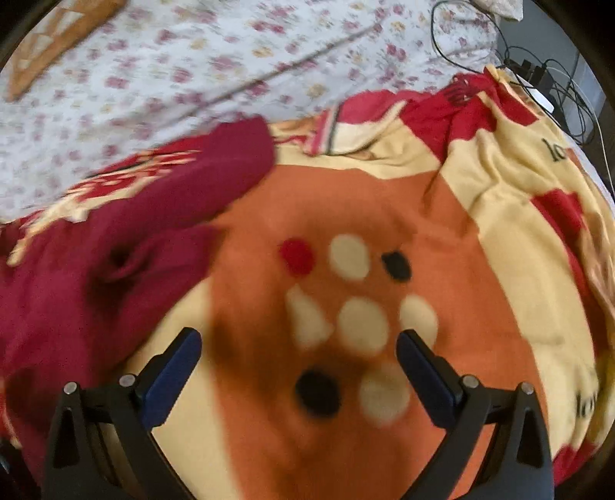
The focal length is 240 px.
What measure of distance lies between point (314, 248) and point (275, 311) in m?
0.058

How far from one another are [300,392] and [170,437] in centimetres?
9.4

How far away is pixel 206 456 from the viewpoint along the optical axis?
100mm

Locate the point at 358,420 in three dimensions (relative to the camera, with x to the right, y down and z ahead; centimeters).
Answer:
(3.6, 9.1, 11.1)

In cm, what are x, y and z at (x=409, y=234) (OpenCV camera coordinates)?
(9.1, -2.3, 17.5)

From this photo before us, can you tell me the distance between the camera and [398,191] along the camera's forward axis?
20.7 cm

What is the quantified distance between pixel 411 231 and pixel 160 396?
195mm

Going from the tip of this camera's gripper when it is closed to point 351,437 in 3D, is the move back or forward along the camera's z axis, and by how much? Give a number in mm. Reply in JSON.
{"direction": "back", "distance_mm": 22}

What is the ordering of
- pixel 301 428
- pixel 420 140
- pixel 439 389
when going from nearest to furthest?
pixel 439 389 < pixel 301 428 < pixel 420 140

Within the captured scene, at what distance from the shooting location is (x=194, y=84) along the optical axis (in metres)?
0.235

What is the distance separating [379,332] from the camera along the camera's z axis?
13.6 centimetres

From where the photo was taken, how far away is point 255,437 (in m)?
0.106

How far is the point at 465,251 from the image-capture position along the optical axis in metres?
0.155

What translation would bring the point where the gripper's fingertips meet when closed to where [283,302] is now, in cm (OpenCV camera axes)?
(-1.0, -1.2, 1.2)

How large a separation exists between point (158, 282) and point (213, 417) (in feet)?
0.301

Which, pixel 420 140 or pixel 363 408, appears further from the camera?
pixel 420 140

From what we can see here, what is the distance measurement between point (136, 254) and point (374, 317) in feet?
0.537

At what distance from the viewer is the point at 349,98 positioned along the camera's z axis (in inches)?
9.31

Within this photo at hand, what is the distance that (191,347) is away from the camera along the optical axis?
0.095m

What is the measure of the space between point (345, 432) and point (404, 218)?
0.167 meters

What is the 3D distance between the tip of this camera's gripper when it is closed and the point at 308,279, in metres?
0.038

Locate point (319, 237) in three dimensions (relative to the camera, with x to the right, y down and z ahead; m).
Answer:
(0.016, -0.019, 0.177)

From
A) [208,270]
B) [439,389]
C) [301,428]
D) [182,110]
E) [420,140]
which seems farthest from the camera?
[182,110]

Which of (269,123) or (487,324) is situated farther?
(269,123)

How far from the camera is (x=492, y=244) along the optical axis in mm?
142

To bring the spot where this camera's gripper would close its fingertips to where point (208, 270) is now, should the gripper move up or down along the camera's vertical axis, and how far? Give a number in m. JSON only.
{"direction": "up", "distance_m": 0.031}

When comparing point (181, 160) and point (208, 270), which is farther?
point (181, 160)
